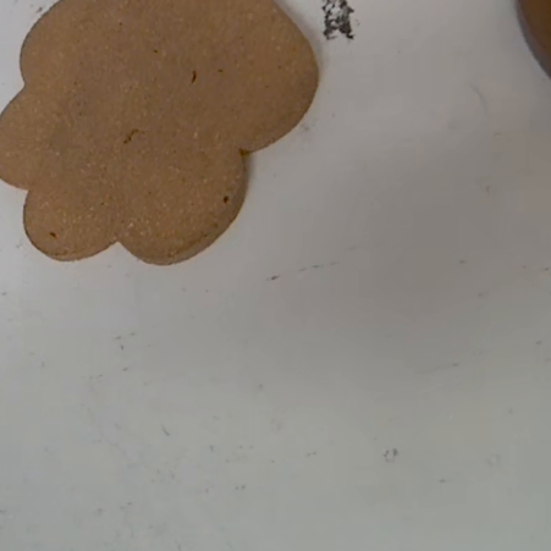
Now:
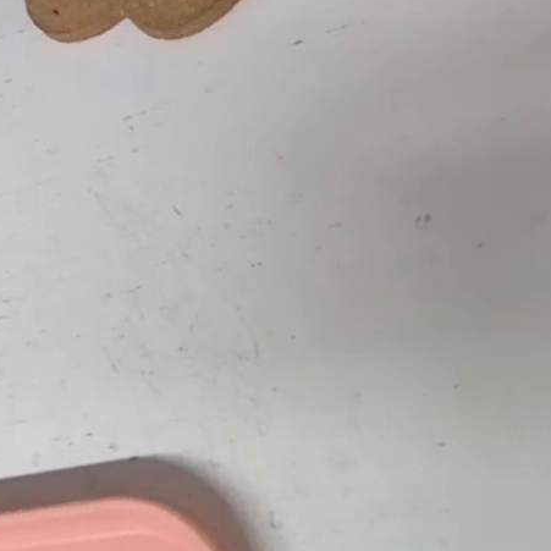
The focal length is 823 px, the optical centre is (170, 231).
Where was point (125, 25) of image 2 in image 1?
[116, 248]
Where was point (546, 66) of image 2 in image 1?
[495, 317]
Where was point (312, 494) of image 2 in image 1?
out of view
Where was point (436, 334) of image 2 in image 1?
out of view
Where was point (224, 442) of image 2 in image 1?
out of view
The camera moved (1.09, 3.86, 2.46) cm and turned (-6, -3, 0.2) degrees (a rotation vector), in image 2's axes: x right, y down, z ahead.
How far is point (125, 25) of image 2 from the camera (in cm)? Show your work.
Same point in image 1: (116, 248)
Lens distortion: small, but non-square pixels can throw off triangulation
Depth ≈ 27.3 cm
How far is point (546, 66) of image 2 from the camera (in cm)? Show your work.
Same point in image 1: (495, 317)
Lens distortion: small, but non-square pixels can throw off triangulation
Depth ≈ 21.7 cm
